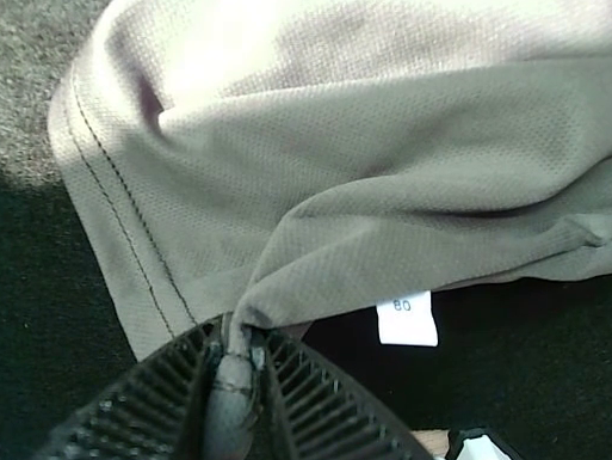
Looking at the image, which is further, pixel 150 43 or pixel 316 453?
pixel 150 43

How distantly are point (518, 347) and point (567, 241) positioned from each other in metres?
0.056

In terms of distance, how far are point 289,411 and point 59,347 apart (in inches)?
5.45

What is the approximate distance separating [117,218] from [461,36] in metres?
0.110

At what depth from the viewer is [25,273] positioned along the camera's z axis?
0.191 metres

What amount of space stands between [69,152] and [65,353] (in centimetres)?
8.4

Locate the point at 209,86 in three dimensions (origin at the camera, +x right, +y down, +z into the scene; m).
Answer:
(-0.026, -0.039, 0.148)

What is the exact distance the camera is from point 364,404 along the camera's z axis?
9.8 cm

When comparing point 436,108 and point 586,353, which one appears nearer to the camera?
point 436,108

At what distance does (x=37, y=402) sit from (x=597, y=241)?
208 millimetres

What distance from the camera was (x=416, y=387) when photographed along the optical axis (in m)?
0.209

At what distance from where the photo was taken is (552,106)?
146mm

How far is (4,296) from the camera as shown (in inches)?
7.65

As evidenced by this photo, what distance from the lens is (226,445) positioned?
11.6 centimetres

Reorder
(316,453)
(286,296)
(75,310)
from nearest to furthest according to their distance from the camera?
(316,453) < (286,296) < (75,310)

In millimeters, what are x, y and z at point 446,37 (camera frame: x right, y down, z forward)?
(36, -50, 144)

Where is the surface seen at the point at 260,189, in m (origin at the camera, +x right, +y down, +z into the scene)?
(-0.013, -0.012, 0.155)

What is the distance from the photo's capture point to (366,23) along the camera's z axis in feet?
0.469

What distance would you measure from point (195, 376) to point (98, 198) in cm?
8.0

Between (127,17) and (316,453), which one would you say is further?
(127,17)

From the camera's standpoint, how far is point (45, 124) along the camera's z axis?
17.3cm

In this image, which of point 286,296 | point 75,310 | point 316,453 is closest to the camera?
point 316,453

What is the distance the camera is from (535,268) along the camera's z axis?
170 millimetres
